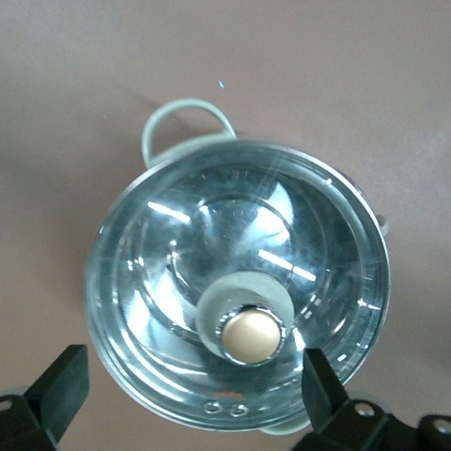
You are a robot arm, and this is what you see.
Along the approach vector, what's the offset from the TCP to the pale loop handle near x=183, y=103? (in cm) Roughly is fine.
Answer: 23 centimeters.
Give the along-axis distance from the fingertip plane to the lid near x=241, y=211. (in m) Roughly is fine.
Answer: 0.21 meters.
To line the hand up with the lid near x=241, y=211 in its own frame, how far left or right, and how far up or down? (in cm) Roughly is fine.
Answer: Right by 3 centimeters and up by 6 centimeters.
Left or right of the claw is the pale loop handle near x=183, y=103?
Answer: Left.
